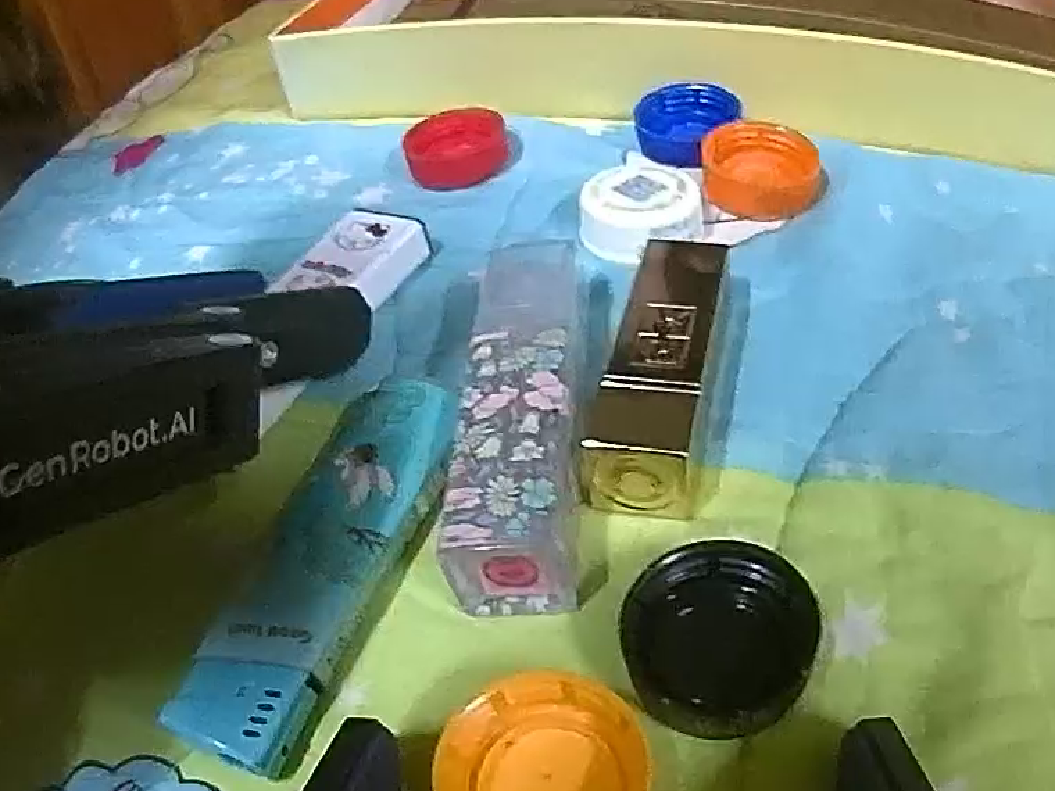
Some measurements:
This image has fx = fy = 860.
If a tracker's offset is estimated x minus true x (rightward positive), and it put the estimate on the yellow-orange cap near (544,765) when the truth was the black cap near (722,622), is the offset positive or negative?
negative

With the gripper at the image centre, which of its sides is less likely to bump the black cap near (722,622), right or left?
left

